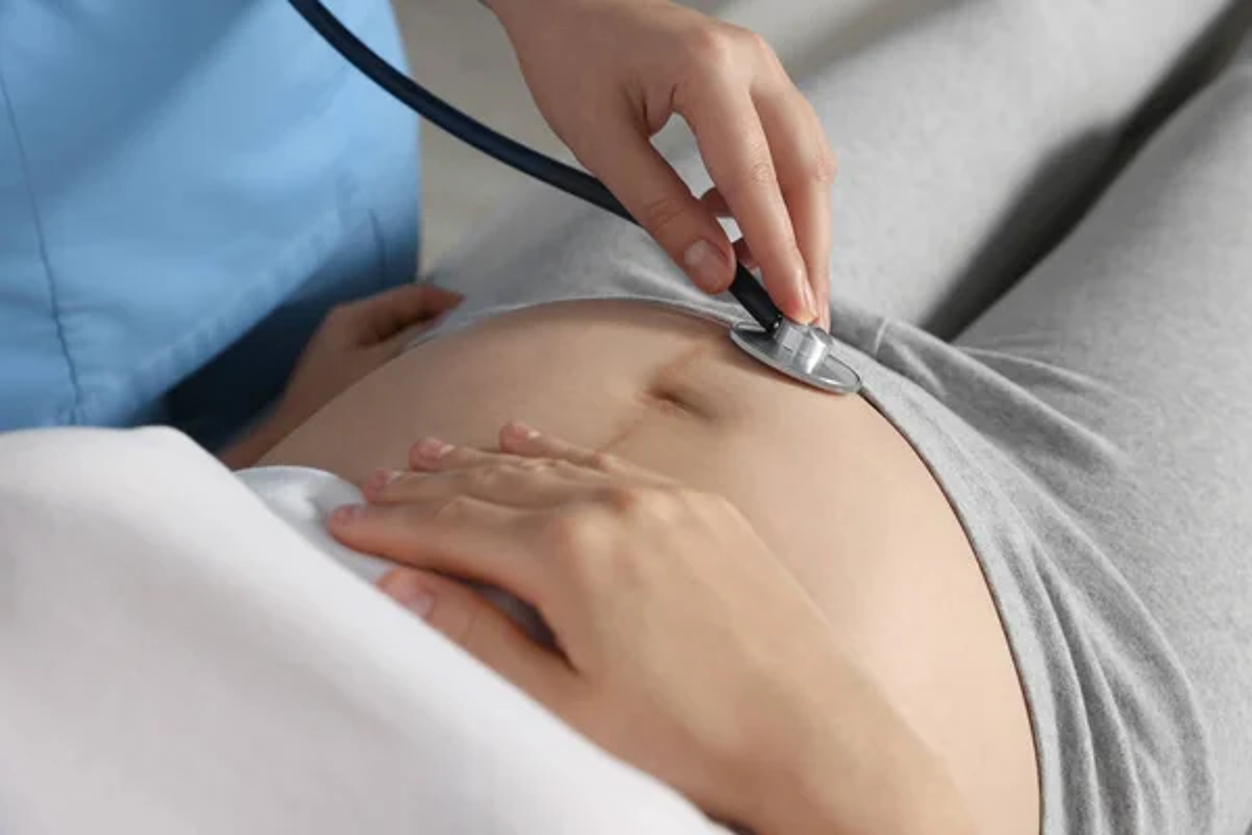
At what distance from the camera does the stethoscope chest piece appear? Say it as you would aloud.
sixty centimetres
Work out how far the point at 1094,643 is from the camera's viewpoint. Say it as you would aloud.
sixty-one centimetres
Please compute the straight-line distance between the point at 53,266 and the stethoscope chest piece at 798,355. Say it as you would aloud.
twenty-five centimetres
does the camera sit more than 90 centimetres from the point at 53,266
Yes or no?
no
